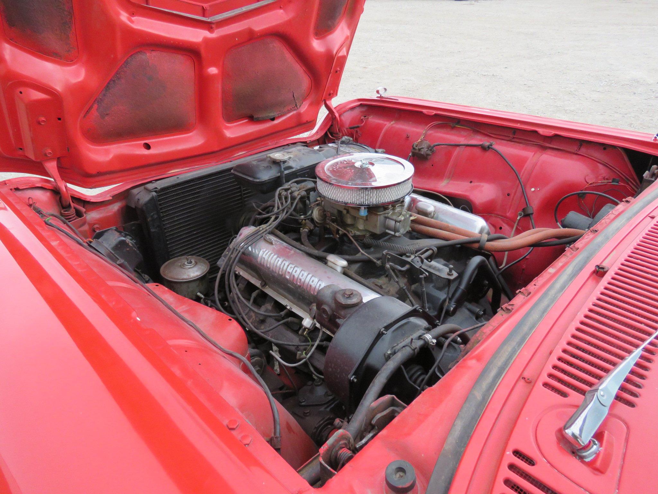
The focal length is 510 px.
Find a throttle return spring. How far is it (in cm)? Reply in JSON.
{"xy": [390, 245], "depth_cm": 137.1}
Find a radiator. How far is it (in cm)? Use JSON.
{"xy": [190, 213], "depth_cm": 151.3}
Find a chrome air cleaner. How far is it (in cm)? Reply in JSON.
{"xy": [364, 179], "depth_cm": 129.6}
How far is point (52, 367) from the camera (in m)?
0.753
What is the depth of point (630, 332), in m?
0.815
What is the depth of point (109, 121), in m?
1.312
